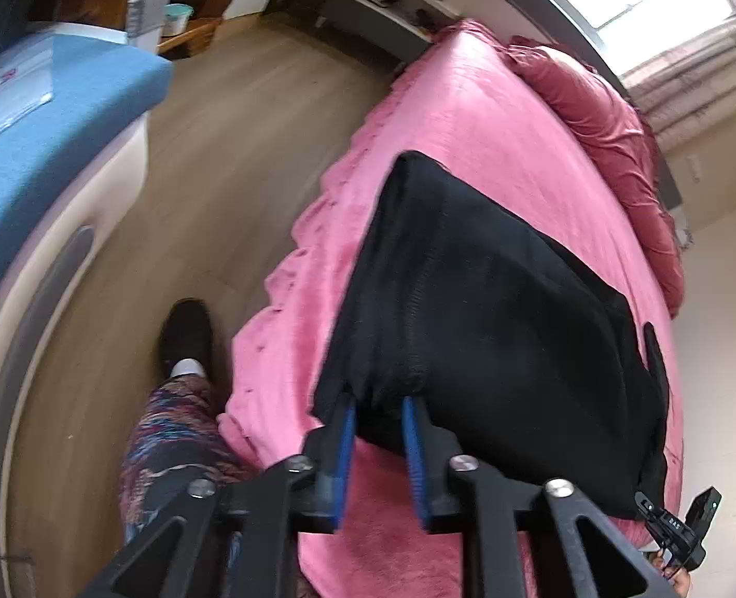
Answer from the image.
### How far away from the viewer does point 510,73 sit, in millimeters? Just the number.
695

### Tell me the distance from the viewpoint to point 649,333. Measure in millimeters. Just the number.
455

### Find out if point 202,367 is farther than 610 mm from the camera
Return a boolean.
false

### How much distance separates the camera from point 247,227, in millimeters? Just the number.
636

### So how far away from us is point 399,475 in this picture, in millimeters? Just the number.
133

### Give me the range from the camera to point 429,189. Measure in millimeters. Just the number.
171

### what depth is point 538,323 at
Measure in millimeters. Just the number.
159

